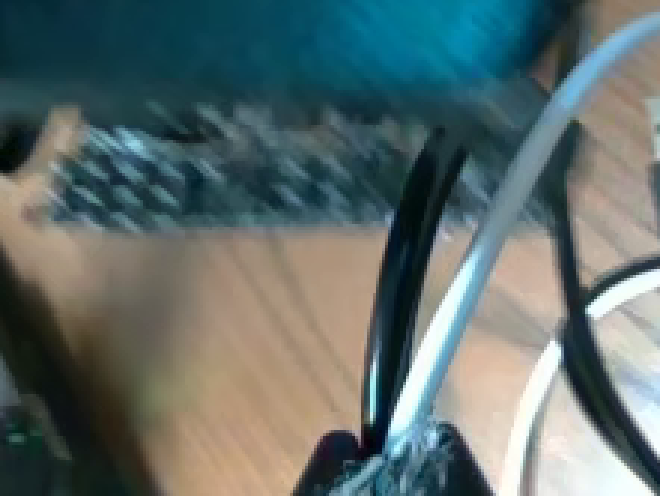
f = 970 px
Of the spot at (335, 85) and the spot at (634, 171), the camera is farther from the spot at (634, 171).
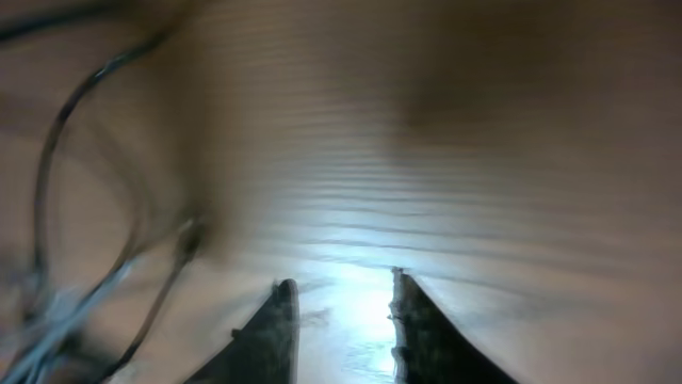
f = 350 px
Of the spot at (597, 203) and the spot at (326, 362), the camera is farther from the spot at (326, 362).
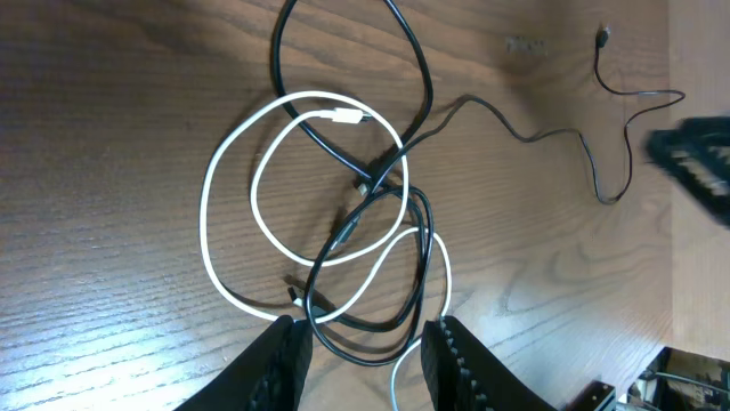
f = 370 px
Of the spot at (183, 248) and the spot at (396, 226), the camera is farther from the spot at (396, 226).
